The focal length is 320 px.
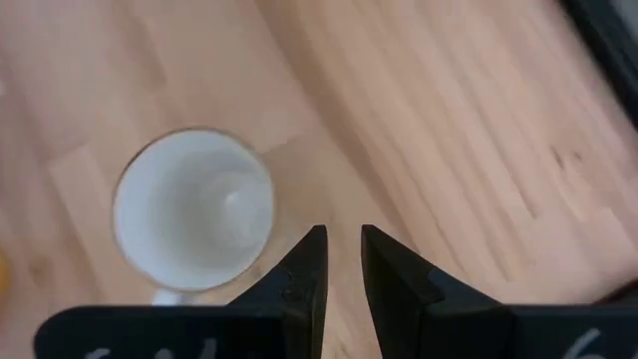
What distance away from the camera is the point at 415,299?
6.2 cm

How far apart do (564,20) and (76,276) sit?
53.7 centimetres

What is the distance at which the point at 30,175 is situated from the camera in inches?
11.83

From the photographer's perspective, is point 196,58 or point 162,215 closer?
point 162,215

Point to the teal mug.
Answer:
(192, 207)

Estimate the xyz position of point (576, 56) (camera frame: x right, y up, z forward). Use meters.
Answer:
(0.263, 0.126, 0.322)

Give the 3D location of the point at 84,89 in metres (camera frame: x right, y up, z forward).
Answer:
(-0.227, 0.090, 0.310)

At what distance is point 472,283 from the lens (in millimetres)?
299

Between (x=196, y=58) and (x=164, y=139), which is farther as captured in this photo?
(x=196, y=58)

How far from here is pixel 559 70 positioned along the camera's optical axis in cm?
32.1

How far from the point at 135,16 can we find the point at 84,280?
10.20 inches

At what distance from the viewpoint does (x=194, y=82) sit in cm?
31.3

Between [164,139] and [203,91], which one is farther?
[203,91]

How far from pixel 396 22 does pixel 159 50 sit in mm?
237

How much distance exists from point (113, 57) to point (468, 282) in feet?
1.330

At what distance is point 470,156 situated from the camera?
0.311 m

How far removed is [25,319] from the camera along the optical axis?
28.7 centimetres

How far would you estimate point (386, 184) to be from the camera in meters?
0.307
